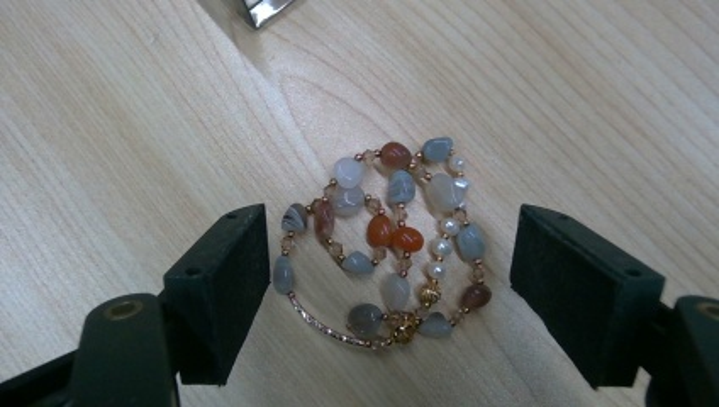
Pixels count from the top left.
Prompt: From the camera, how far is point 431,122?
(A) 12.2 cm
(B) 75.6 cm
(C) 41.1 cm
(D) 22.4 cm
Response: A

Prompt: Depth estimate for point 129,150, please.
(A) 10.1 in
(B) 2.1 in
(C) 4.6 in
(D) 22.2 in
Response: C

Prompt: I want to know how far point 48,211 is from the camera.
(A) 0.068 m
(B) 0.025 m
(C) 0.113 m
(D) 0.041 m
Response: C

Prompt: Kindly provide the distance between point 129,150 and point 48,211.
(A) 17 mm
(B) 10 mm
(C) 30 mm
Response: C

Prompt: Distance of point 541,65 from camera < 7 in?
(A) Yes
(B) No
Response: A

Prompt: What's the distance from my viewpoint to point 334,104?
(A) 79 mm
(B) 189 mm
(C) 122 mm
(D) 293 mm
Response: C

